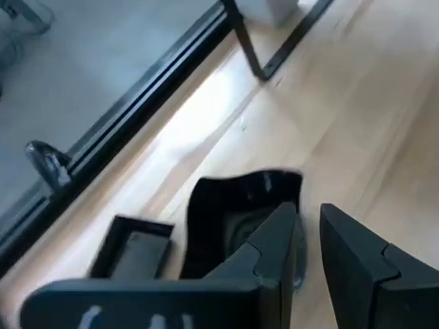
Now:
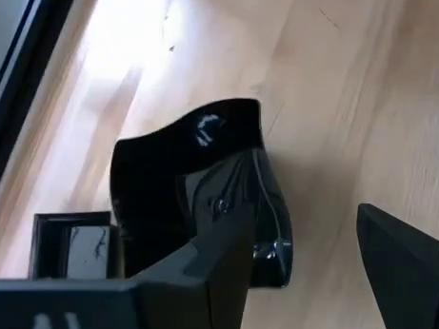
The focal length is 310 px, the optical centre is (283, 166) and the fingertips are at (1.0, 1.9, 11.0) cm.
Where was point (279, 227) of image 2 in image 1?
[298, 268]
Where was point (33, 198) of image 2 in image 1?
[111, 204]
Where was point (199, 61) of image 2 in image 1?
[260, 141]
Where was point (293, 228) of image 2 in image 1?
[306, 270]
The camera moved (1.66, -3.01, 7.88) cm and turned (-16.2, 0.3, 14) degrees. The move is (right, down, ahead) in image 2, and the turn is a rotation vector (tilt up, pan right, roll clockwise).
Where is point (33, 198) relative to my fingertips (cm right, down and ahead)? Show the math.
Same point in image 1: (111, 204)
Lens distortion: small
Corrected for the turn = (111, 204) rotated by (16.2, -0.3, -14) degrees = (115, 157)
Parallax in x = 115 - 33 = 82 px
Pixels from centre = 115 - 283 = -168 px
Depth = (focal length * move right - pixels from centre * move ahead) / parallax = (310 * 1.66 - (-168) * 7.88) / 82 = (514.6 - (-1323.84)) / 82 = 1838.44 / 82 = 22.4 cm
Right of the camera: about -18.3 cm
Down from the camera: about 2.3 cm
From the fingertips = (right, down, depth) - fingertips = (-18.3, 2.3, 22.4) - (1.0, 1.9, 11.0) = (-19.3, 0.4, 11.4) cm
Would closing now pinch that exact spot? no
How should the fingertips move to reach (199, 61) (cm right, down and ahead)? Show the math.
Same point in image 1: (260, 141)
Lens distortion: small
Corrected for the turn = (260, 141) rotated by (16.2, -0.3, -14) degrees = (240, 56)
Parallax in x = 240 - 199 = 41 px
Pixels from centre = 240 - 283 = -43 px
Depth = (focal length * move right - pixels from centre * move ahead) / parallax = (310 * 1.66 - (-43) * 7.88) / 41 = (514.6 - (-338.84)) / 41 = 853.44 / 41 = 20.8 cm
Right of the camera = (x - centre x) * depth / focal length = (199 - 283) * 20.8 / 310 = -5.6 cm
Down from the camera = (y - centre y) * depth / focal length = (61 - 166) * 20.8 / 310 = -7.0 cm
From the fingertips = (right, down, depth) - fingertips = (-5.6, -7.0, 20.8) - (1.0, 1.9, 11.0) = (-6.6, -8.9, 9.8) cm
Would closing now pinch that exact spot? no
